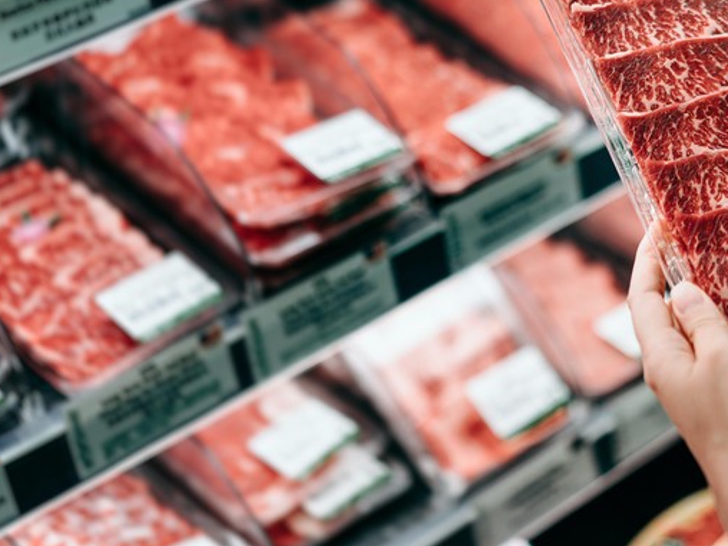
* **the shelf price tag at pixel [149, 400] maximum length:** 0.098m.
